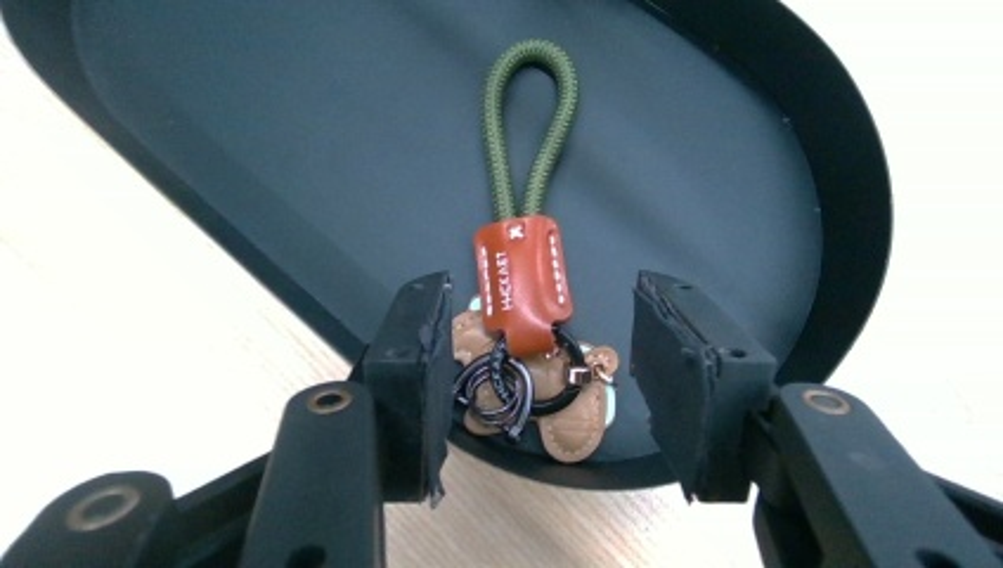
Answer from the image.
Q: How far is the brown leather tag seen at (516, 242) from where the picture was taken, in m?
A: 0.150 m.
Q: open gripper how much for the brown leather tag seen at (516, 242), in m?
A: 0.025 m.
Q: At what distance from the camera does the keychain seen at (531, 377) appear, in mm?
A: 147 mm.
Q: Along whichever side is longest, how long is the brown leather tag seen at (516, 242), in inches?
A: 1.6 in.
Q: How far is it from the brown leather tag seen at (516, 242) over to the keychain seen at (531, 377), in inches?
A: 1.5 in.
